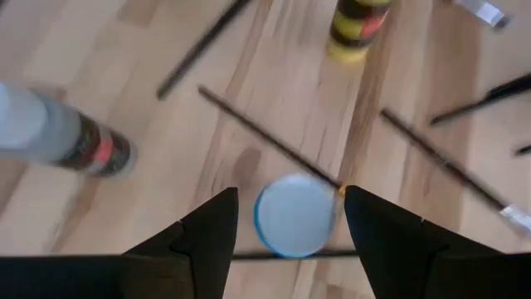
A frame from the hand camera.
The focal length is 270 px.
> First claim: the yellow bottle near x=354, y=24 is not nearer the camera than the teal bottle near x=296, y=213. Second claim: the teal bottle near x=296, y=213 is not nearer the camera than the yellow bottle near x=354, y=24. Which is accurate, the second claim or the first claim?
the first claim
> Counting pixel rows from the top of the image, which of the yellow bottle near x=354, y=24 or the teal bottle near x=296, y=213 has the higher row index?
the teal bottle
> Would someone who claims the yellow bottle near x=354, y=24 lies right of the image centre be mistaken?
no
